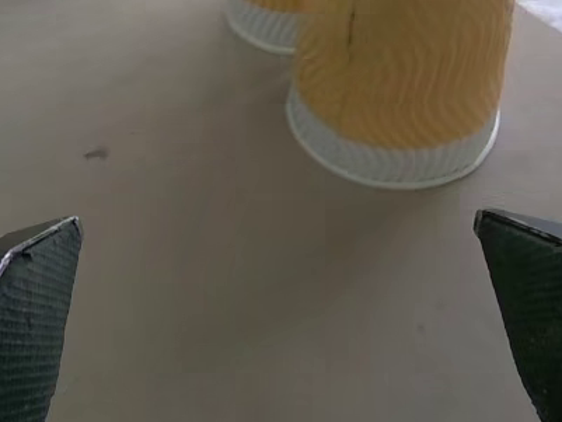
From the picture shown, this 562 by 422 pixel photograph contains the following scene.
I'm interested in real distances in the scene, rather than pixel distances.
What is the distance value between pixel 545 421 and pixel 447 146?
0.102 metres

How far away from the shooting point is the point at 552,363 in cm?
8.4

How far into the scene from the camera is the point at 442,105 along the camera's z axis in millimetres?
162

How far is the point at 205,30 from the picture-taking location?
22.2cm

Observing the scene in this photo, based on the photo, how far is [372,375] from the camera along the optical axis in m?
0.147

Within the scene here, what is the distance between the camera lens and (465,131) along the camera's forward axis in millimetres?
173

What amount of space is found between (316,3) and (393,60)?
0.028 m

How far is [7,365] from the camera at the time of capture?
0.069 meters

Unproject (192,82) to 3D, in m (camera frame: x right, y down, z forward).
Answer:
(-0.034, -0.049, 0.208)

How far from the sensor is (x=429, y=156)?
175 millimetres

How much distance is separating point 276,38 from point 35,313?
0.535 feet

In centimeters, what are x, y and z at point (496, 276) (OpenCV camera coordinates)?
(3.7, 1.1, 10.1)

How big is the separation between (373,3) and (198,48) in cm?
9.6

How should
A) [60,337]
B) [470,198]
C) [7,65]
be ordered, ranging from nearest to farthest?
[60,337], [470,198], [7,65]

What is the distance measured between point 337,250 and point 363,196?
21 millimetres

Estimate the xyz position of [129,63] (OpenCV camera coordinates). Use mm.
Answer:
(-61, -59, 214)

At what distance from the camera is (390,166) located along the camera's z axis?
0.581 ft

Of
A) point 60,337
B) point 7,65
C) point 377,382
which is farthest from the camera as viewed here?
point 7,65

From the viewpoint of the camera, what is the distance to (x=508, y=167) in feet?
0.605

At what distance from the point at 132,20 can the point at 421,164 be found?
13.7cm

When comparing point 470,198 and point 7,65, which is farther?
point 7,65

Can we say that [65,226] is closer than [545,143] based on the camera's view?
Yes

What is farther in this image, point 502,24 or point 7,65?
point 7,65
